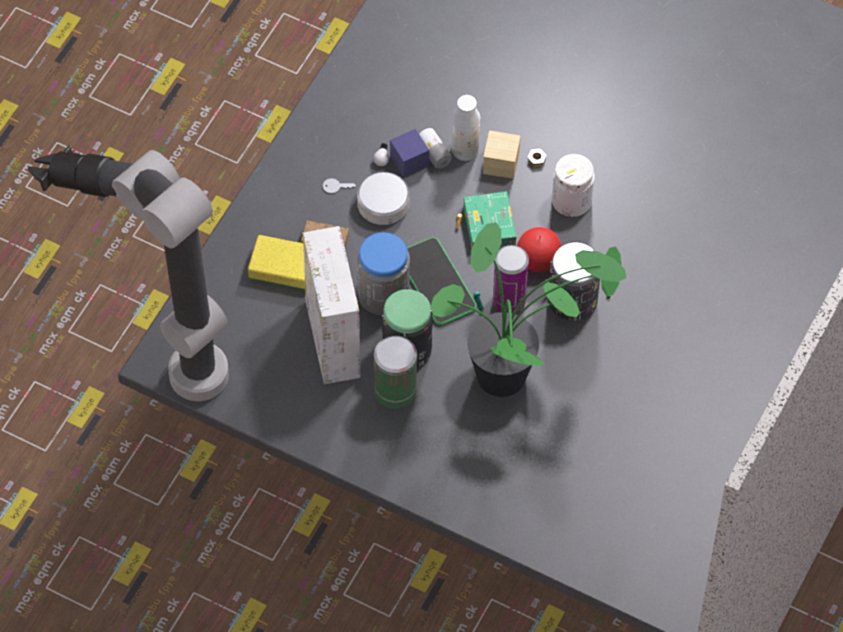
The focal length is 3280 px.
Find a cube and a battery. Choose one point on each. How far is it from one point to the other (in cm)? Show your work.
Cube: pixel (501, 155), depth ≈ 534.9 cm
Battery: pixel (435, 148), depth ≈ 537.8 cm
Difference in the image plane ≈ 10.8 cm
Depth difference = 537.8 − 534.9 = 2.9 cm
Distance = √(difference in the image plane² + depth difference²) = √(10.8² + 2.9²) = 11.2 cm
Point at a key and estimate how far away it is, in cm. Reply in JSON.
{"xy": [335, 186], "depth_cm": 537.4}
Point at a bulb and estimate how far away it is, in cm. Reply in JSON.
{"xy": [381, 155], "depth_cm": 537.9}
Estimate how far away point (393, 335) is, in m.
5.115
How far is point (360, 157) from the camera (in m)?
5.407
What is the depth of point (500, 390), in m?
5.149
